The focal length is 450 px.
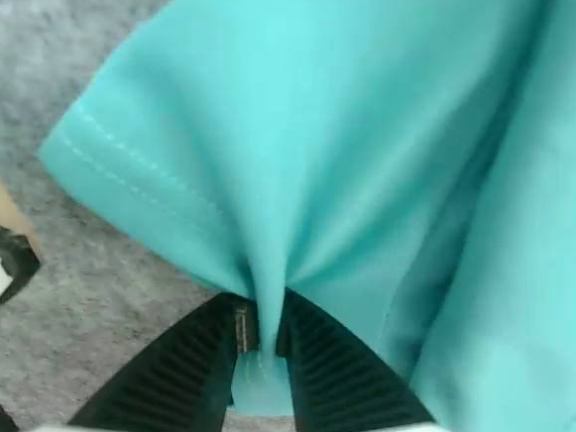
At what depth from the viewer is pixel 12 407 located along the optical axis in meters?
0.180

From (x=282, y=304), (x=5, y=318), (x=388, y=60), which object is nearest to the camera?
(x=388, y=60)

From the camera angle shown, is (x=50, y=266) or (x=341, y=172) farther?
(x=50, y=266)

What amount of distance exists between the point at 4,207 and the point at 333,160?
8.1cm

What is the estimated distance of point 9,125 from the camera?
9.7 centimetres

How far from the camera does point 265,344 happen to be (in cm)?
12.5

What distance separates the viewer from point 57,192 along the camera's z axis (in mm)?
107

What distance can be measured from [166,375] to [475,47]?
88 mm

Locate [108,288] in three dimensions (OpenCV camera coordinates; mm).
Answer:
(-50, 20, 126)

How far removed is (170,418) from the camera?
3.25 inches

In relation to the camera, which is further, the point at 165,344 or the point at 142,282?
the point at 142,282

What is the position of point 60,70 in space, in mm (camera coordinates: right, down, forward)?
(-44, -28, 88)

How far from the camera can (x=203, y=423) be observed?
0.284ft

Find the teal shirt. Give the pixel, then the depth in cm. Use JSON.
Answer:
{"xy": [346, 165], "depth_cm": 10.0}

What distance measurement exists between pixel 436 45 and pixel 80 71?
6.8 centimetres

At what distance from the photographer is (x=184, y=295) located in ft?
0.405

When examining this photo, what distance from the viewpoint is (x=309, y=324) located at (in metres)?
0.109

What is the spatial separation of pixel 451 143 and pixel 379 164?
1.6cm
